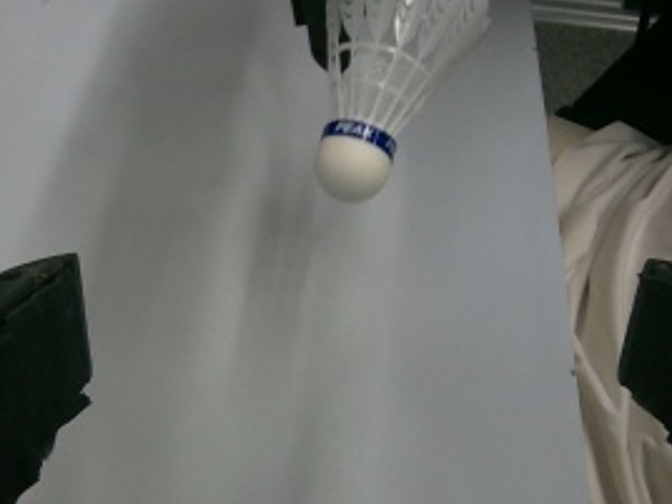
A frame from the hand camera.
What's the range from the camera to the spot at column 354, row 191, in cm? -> Around 18.0 cm.
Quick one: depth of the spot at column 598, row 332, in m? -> Around 0.288 m.
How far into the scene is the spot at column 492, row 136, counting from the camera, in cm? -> Around 31.3 cm.
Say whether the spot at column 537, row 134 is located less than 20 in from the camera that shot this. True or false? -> True.
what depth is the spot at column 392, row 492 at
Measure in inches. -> Around 8.9 in.
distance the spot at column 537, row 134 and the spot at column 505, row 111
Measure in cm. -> Around 2.3 cm.
